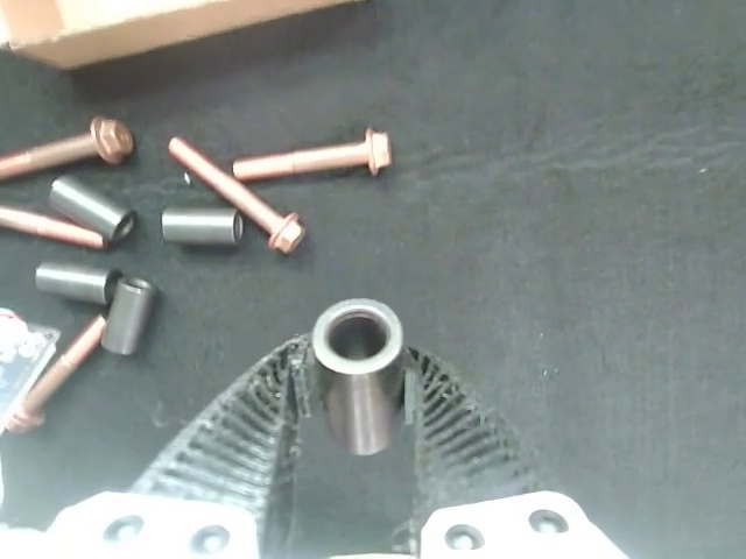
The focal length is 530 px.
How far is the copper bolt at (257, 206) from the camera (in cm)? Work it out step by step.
Actual span ≈ 7.1 cm
Edge pixels: (193, 147), (298, 244)
Span in pixels = √((298 - 193)² + (244 - 147)²) = 143 px
Distance from the camera = focal length × actual span / span in pixels = 530 × 7.1 / 143 = 26.3 cm
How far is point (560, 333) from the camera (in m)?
0.266
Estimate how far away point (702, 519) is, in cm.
27.3
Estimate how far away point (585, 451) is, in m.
0.273
